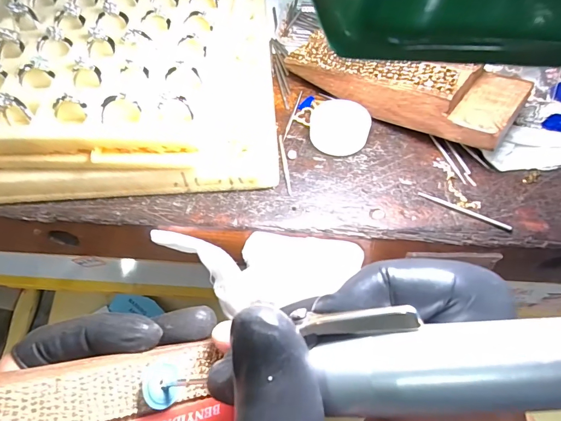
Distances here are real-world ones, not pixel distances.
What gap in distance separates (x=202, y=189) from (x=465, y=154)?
5.62 inches

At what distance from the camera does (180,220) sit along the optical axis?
0.602 feet

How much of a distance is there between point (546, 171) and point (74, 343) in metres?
0.239

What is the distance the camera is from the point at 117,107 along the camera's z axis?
175mm

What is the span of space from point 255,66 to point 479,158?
14.7cm

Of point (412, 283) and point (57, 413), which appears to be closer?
point (412, 283)

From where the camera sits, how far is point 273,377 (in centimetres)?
8.9

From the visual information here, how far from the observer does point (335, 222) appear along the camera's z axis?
180 millimetres

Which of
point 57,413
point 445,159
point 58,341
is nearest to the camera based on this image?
point 57,413

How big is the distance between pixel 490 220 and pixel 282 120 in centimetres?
12.3

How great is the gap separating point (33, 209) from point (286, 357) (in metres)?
0.167

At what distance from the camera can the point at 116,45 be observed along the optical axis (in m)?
0.202

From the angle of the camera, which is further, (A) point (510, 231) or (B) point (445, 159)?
(B) point (445, 159)

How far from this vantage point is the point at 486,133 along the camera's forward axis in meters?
0.174

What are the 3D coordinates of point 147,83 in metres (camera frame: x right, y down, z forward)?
(-0.067, -0.064, 0.185)

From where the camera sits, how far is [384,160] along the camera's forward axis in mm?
200

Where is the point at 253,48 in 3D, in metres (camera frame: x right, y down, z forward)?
(-0.018, -0.110, 0.249)

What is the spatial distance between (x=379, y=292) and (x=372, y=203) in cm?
9.1

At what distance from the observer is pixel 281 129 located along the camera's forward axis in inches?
8.48

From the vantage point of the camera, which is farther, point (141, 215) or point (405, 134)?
point (405, 134)

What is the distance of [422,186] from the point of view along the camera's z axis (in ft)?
0.622

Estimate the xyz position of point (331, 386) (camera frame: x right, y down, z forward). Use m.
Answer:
(0.013, 0.045, 0.094)

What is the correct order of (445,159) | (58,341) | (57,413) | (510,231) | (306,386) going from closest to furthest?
1. (306,386)
2. (57,413)
3. (58,341)
4. (510,231)
5. (445,159)
